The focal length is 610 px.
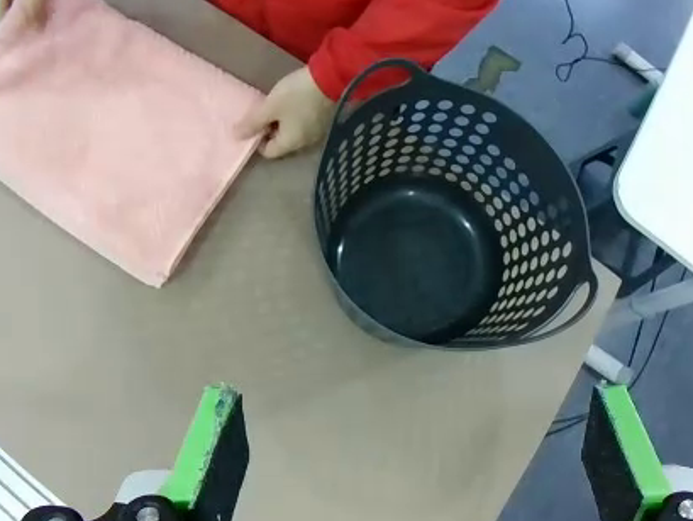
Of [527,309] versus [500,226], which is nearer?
[527,309]

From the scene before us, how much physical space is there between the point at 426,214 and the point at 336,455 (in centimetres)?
29.9

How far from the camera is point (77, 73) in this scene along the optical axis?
2.329 ft

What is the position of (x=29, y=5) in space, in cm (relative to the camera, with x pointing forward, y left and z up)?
(65.6, 40.6, 31.4)

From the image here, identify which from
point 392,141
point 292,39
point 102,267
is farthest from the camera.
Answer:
point 292,39

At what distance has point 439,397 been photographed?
678 millimetres

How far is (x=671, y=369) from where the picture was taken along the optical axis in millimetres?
1598

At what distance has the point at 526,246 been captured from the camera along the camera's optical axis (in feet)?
2.073

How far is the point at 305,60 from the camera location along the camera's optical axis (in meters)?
0.781

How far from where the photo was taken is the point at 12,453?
60.9cm

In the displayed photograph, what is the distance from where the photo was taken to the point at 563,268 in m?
0.544

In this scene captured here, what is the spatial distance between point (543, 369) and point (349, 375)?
0.232 meters

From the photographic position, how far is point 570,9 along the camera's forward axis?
6.319 ft

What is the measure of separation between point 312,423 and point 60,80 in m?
0.525

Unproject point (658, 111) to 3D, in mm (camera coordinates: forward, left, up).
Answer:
(819, -466, 224)

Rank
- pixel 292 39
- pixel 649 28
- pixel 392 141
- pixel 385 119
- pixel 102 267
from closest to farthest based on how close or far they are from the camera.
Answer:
pixel 385 119, pixel 392 141, pixel 102 267, pixel 292 39, pixel 649 28

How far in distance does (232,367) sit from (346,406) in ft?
0.434

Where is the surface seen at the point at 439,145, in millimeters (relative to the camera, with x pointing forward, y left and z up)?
(637, -98, 122)

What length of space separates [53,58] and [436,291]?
570 mm

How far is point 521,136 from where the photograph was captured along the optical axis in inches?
22.38

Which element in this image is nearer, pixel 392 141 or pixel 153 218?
pixel 392 141

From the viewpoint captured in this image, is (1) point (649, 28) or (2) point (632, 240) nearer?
(2) point (632, 240)

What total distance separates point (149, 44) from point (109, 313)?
1.109 feet
